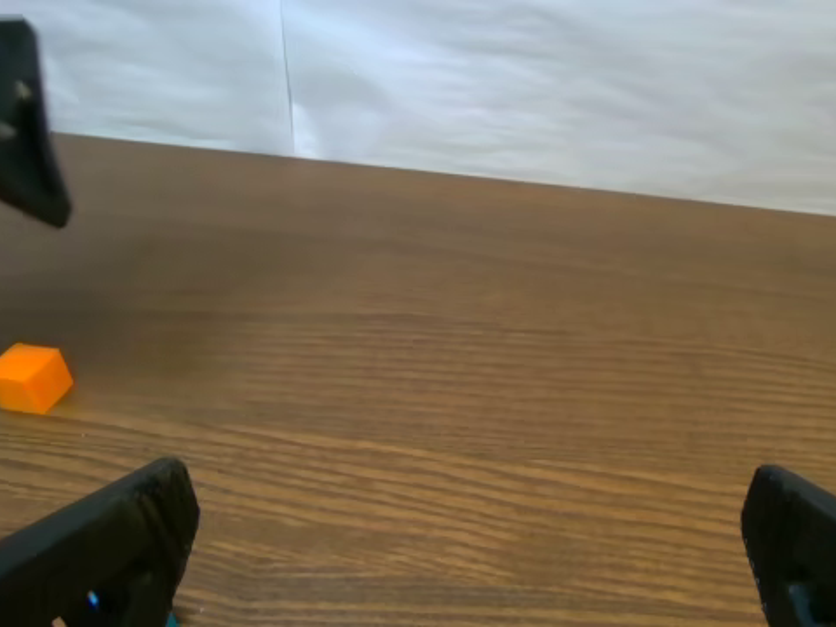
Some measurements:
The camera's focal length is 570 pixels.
| fingertips to the orange cube at pixel (x=28, y=380) along approach axis (cm) | 17.2 |
| the orange cube at pixel (x=28, y=380) lateral offset from jaws (cm) | left: 23.7 |
